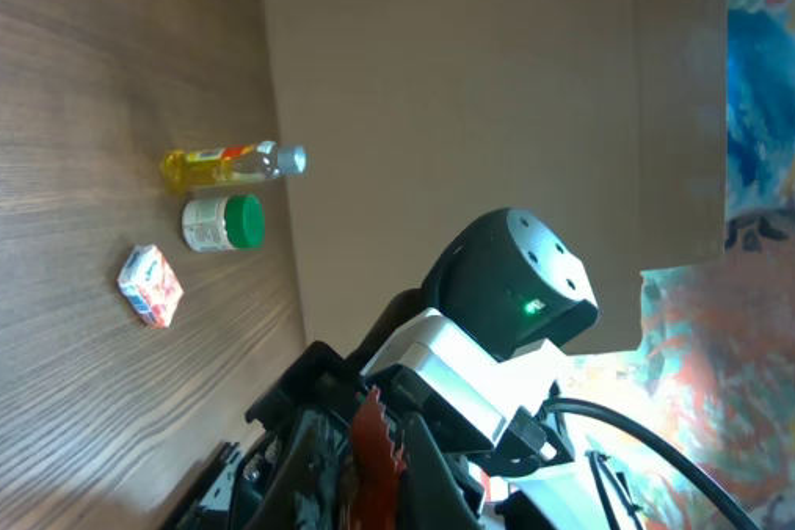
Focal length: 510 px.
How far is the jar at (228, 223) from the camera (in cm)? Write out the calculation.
Physical size ≈ 9.7 cm
Edges: (182, 226), (264, 221)
Size in the image = √((264 - 182)² + (226 - 221)²) = 82 px
Depth = focal length × physical size / size in the image = 510 × 9.7 / 82 = 60.3 cm
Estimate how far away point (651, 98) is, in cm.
87.2
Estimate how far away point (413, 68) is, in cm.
92.3
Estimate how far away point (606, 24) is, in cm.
86.0
